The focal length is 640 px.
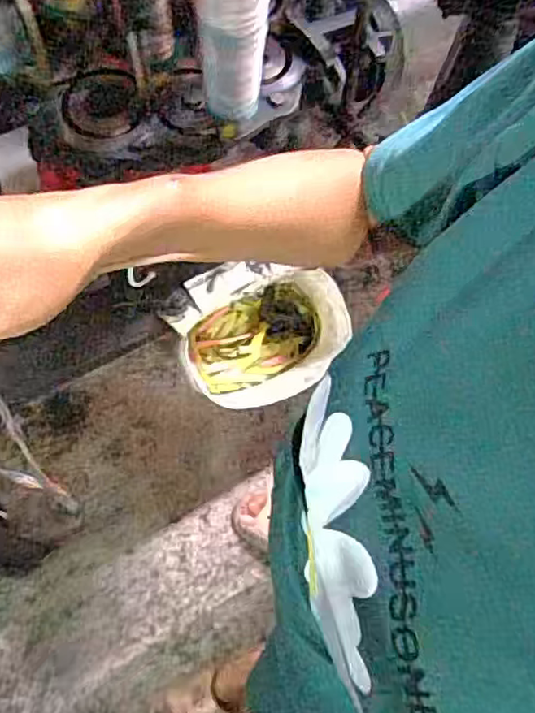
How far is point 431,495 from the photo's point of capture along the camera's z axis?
26.2cm

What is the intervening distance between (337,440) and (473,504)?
79 millimetres

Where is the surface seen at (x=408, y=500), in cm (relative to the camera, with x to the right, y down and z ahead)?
(5.7, 5.7, 27.1)

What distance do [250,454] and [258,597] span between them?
24.6 cm

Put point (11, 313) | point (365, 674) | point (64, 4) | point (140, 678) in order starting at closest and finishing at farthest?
point (11, 313) < point (365, 674) < point (64, 4) < point (140, 678)

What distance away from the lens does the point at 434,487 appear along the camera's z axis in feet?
0.857

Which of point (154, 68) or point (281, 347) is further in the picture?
point (281, 347)

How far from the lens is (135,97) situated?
53.4 cm

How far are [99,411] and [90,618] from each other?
35.5 centimetres

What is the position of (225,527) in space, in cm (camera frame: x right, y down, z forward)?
(-7.7, 30.5, 121.3)

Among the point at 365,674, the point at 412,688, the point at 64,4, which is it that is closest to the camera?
the point at 412,688

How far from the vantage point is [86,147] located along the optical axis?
52.1 centimetres

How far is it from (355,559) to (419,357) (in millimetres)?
94

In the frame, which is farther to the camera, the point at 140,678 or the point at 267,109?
the point at 140,678

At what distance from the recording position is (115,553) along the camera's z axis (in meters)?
1.181

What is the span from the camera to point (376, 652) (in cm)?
27.8

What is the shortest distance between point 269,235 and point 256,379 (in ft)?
1.421

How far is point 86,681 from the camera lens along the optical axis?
1.123 meters

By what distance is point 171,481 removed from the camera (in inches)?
48.69

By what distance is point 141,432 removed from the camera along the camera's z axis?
125.9 centimetres

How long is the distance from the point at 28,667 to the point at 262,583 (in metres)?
0.409

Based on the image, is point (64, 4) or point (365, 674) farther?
point (64, 4)

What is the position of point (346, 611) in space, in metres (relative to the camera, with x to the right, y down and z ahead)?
(0.035, 0.111, 0.301)
